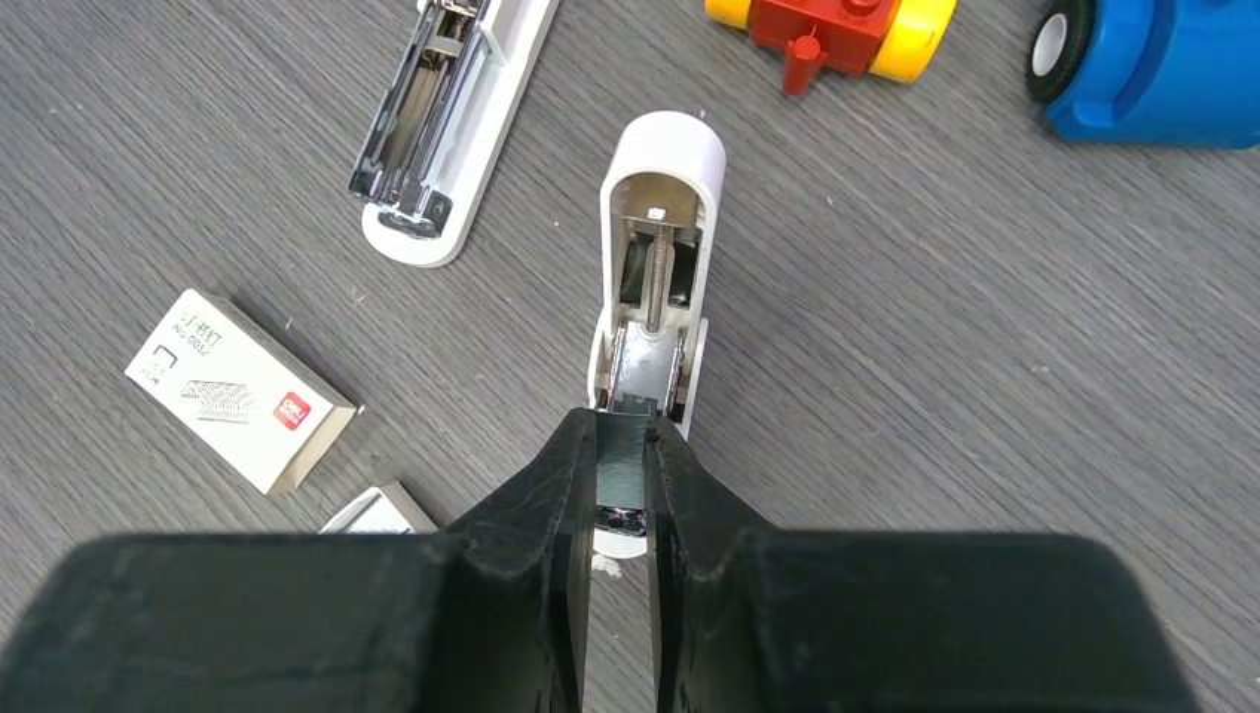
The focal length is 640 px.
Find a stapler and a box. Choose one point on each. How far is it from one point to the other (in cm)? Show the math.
Stapler: at (452, 97), depth ≈ 16.5 cm
Box: at (220, 375), depth ≈ 17.4 cm
Difference across the image ≈ 9.8 cm
Depth difference = 17.4 − 16.5 = 0.9 cm
Total distance = √(difference across the image² + depth difference²) = √(9.8² + 0.9²) = 9.8 cm
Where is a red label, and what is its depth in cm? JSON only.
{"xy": [290, 412], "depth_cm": 17.2}
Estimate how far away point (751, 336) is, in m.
0.180
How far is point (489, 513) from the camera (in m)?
0.089
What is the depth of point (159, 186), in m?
0.198
